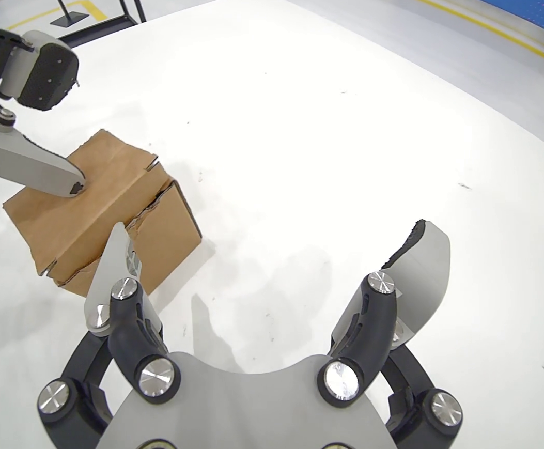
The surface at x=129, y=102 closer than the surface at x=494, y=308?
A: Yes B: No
B
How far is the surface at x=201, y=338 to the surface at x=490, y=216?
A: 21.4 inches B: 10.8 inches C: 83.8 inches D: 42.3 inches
B
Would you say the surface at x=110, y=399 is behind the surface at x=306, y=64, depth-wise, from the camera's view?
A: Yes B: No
B
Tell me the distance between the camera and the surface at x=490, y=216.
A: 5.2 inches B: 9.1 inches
B
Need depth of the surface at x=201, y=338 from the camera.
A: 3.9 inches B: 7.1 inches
B
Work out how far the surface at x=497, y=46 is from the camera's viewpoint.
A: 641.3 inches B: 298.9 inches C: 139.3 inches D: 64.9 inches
D
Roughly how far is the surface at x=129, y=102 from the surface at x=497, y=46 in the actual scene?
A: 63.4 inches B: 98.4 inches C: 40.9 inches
B
